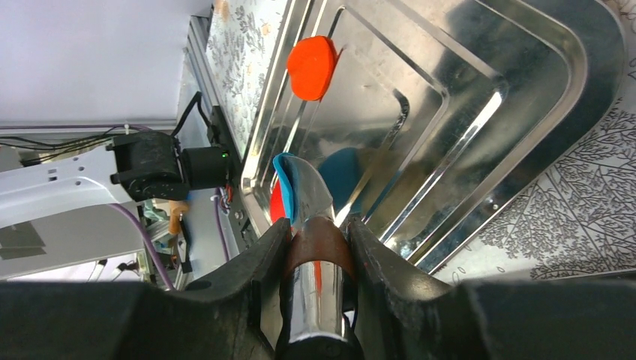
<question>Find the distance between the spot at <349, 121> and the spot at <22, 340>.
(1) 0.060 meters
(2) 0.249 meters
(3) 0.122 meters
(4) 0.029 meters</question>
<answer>2</answer>
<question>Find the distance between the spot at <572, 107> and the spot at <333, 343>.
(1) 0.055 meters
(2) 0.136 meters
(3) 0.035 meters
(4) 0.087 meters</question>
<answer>2</answer>
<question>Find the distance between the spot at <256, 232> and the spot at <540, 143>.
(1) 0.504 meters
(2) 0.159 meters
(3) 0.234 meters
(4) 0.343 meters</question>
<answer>4</answer>
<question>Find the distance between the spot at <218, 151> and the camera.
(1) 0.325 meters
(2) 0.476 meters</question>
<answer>2</answer>
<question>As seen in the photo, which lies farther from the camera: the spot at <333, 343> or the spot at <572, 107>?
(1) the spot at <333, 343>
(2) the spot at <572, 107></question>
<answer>2</answer>
